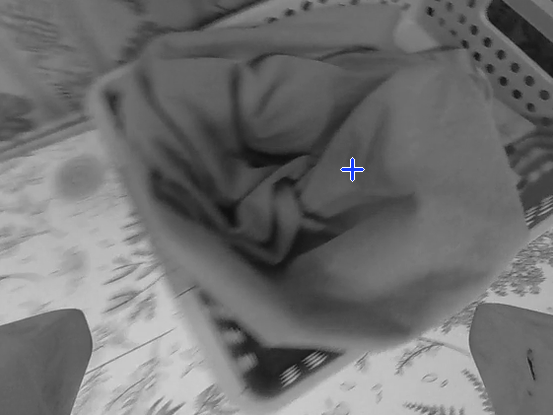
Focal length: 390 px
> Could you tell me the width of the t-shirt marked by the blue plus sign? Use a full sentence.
The t-shirt marked by the blue plus sign is roughly 0.174 m across.
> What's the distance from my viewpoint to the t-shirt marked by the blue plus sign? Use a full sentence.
The t-shirt marked by the blue plus sign appears at a camera distance of 0.200 m.
